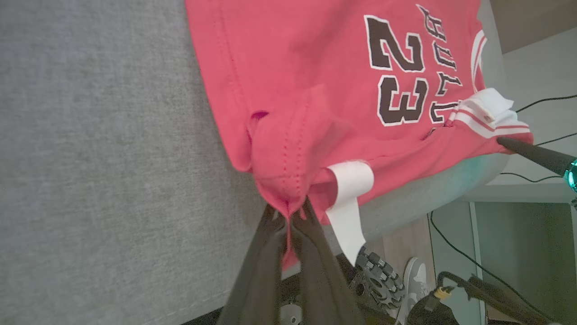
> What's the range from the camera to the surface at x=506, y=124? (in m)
The camera is 0.277 m from the surface at x=506, y=124.
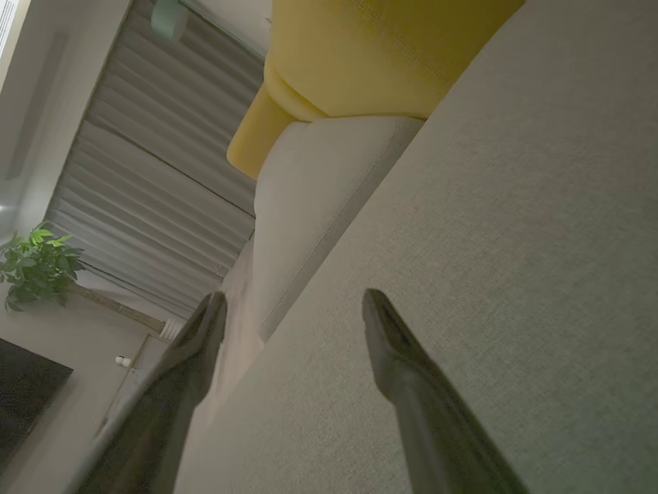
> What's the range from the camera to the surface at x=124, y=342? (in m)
The camera is 3.212 m from the surface at x=124, y=342.
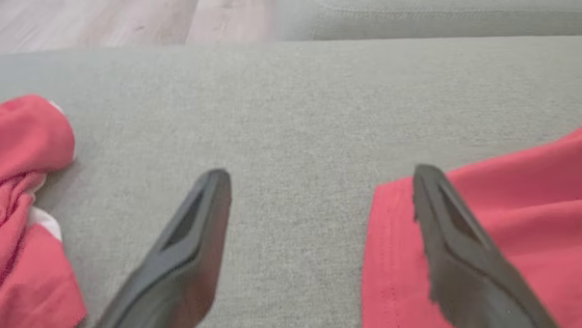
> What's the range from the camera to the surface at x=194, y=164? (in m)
The camera is 0.306 m from the surface at x=194, y=164.
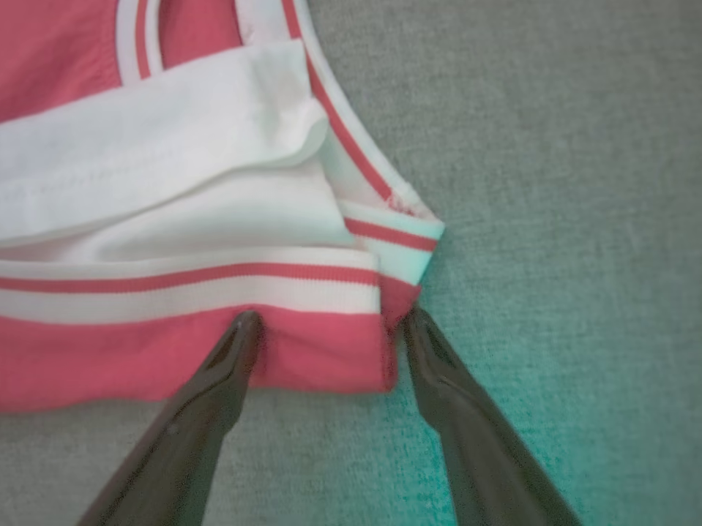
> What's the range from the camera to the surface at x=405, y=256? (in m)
The camera is 0.097 m from the surface at x=405, y=256.
